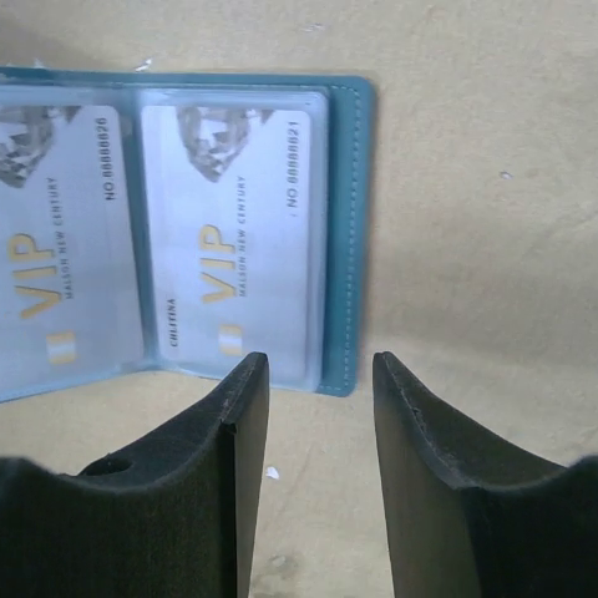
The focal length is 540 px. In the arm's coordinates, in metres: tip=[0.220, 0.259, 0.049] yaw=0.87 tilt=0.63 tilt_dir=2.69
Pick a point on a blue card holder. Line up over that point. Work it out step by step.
Blue card holder: pixel (130, 206)
Going straight down, the gripper lands at: (337, 326)
Error right in the picture ≈ -0.066 m
Error up in the picture ≈ 0.040 m
Picture right, in the arm's axes = (cos(yaw), sin(yaw)) = (cos(0.87), sin(0.87)) = (0.645, 0.764)
Picture up, in the arm's axes = (-sin(yaw), cos(yaw)) = (-0.764, 0.645)
Move = error right × picture right + error up × picture up = -0.066 × (0.645, 0.764) + 0.040 × (-0.764, 0.645) = (-0.073, -0.025) m
New position = tip + move = (0.220, 0.259) + (-0.073, -0.025) = (0.147, 0.234) m
Distance to move = √((-0.073)² + (-0.025)²) = 0.077 m
Already lined up (within 0.02 m)? 0.077 ≥ 0.02, so no
